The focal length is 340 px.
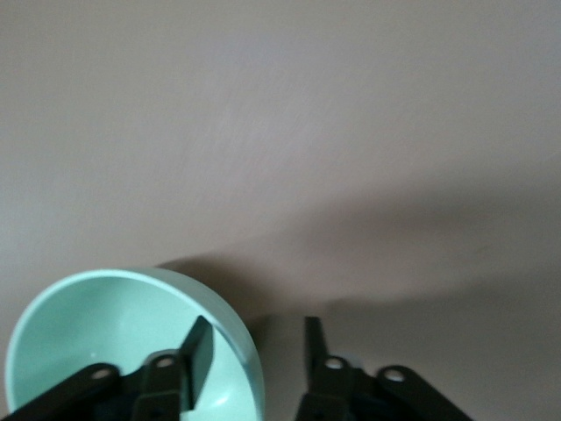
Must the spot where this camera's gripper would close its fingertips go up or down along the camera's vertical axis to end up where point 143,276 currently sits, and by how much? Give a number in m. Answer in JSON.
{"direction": "up", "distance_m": 0.032}

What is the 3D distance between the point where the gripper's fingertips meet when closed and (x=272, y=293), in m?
0.037

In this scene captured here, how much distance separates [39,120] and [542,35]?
11.27 inches

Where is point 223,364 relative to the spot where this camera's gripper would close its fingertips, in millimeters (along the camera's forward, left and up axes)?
(33, 24, -29)

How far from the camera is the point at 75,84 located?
209 millimetres

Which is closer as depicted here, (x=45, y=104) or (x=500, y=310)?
(x=500, y=310)

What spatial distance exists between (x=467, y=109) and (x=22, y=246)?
0.943 feet

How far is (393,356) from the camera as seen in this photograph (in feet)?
0.620

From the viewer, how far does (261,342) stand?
0.202 metres

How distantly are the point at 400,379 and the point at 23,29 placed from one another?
28.1 centimetres

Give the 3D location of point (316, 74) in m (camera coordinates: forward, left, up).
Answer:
(0.181, -0.018, 0.074)

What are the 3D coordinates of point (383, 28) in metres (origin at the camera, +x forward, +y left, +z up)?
(0.172, -0.051, 0.094)

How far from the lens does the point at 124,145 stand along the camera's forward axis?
20.7 cm

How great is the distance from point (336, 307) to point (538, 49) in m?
0.163

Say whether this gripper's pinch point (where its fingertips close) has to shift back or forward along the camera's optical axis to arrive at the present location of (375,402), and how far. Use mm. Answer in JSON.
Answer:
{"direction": "back", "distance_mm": 61}

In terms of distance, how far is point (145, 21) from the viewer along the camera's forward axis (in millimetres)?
196

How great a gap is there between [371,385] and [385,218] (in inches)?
3.65

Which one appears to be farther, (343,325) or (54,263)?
(54,263)

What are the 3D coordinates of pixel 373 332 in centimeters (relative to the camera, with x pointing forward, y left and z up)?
(19.0, -5.1, -6.8)

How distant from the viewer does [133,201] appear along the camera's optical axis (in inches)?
8.27

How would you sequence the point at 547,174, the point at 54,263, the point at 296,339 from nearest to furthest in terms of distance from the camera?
the point at 547,174, the point at 296,339, the point at 54,263

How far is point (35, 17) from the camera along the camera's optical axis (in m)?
0.209

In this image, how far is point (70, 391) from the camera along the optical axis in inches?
3.91

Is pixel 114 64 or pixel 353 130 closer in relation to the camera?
pixel 353 130

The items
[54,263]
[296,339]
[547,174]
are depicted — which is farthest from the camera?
[54,263]

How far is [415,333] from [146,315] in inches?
6.06

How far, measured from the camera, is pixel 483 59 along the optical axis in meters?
0.164
